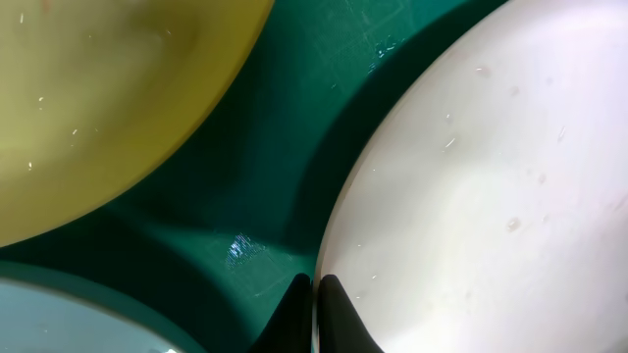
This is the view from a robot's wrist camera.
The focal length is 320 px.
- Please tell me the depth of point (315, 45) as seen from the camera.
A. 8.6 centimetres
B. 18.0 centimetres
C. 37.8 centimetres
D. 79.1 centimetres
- A
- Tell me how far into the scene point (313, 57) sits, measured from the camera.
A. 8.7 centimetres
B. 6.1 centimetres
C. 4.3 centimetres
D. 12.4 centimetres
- A
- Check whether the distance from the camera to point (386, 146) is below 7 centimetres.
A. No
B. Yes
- A
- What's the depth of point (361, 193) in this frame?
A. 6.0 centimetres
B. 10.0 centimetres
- B
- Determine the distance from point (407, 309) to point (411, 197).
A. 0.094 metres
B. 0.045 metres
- B
